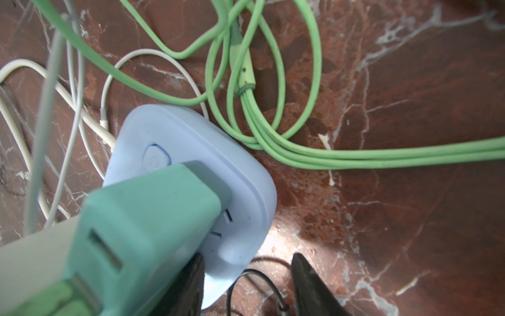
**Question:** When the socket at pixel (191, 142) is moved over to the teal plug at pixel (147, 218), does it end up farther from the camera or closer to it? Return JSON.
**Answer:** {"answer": "closer"}

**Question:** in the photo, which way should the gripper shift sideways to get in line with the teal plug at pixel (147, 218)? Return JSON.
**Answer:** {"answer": "left"}

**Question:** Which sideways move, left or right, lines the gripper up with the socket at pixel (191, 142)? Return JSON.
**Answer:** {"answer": "left"}

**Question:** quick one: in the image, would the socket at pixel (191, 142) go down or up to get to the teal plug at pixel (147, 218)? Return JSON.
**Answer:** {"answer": "down"}

